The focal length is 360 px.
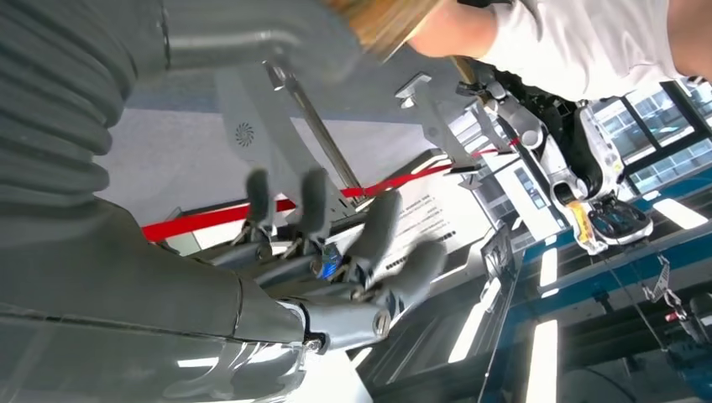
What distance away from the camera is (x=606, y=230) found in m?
1.591

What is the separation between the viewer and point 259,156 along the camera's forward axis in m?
1.413
